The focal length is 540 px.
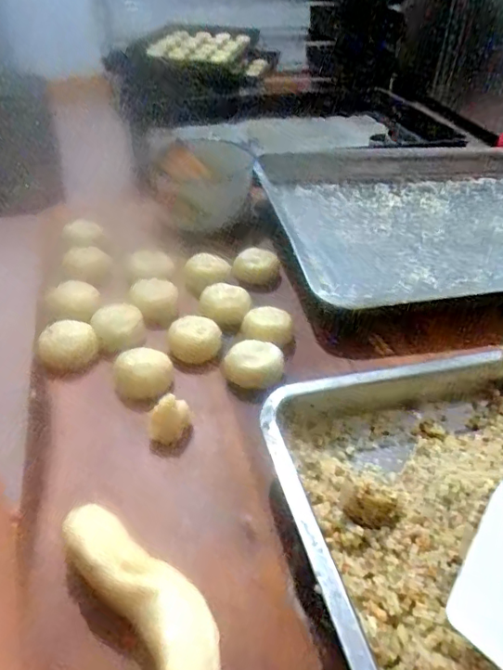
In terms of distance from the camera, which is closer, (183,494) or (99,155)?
(183,494)

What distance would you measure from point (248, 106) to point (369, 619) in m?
1.781

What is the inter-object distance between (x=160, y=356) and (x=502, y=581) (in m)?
0.324

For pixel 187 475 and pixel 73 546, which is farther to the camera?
pixel 187 475

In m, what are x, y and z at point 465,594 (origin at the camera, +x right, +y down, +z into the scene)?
(0.114, 0.138, 0.285)

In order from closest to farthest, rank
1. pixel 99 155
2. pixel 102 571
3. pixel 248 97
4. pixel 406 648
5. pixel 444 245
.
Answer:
pixel 406 648
pixel 102 571
pixel 444 245
pixel 99 155
pixel 248 97

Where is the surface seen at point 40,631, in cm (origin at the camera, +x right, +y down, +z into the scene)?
(-12.8, 18.0, 32.5)

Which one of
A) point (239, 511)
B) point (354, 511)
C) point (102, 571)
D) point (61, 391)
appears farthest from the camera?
point (61, 391)

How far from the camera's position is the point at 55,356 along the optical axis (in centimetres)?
51.3

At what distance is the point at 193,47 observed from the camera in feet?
7.353

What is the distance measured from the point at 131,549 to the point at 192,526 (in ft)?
0.223

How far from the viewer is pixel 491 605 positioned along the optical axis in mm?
278

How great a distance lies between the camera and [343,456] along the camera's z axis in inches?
16.86

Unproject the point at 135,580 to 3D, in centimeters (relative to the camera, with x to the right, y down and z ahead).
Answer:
(-7.0, 14.7, 32.2)

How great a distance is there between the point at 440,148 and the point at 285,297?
47.0 centimetres

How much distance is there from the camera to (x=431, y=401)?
0.472 metres

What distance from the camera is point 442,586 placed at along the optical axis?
0.313m

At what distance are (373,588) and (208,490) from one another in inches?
5.67

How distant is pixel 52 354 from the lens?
1.690 ft

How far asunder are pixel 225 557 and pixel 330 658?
0.097 metres

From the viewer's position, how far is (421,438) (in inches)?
17.44

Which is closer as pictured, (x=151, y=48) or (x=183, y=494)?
(x=183, y=494)

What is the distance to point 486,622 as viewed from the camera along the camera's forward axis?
0.274 m
